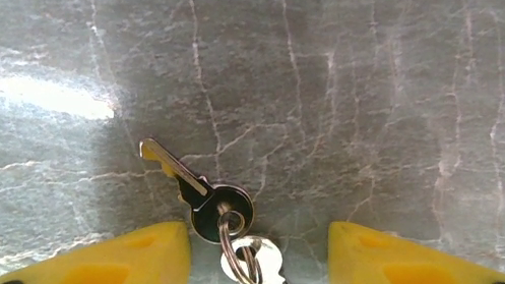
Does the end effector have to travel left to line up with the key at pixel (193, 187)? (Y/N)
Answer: Y.
